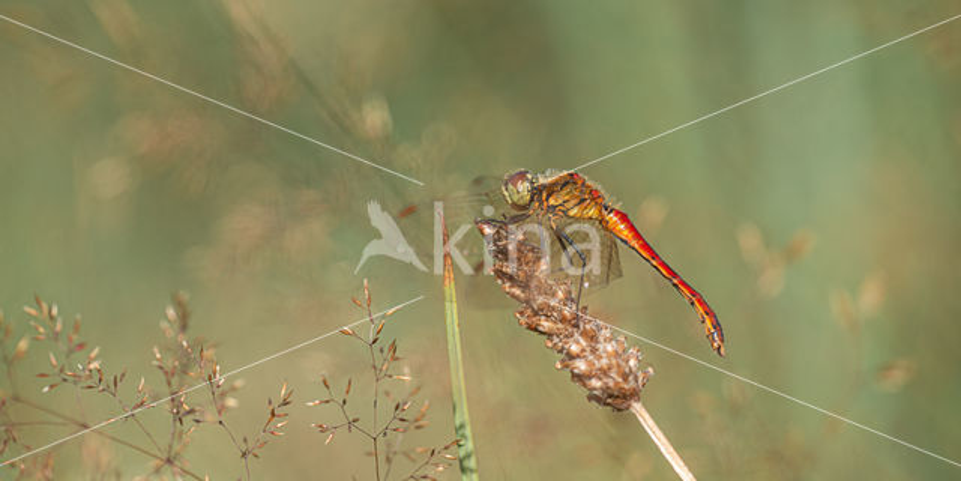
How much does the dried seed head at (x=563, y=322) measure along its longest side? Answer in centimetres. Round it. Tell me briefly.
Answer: Physically, the dried seed head at (x=563, y=322) is about 3 cm in length.
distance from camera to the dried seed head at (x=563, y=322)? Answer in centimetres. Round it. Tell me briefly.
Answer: The dried seed head at (x=563, y=322) is at a depth of 10 cm.
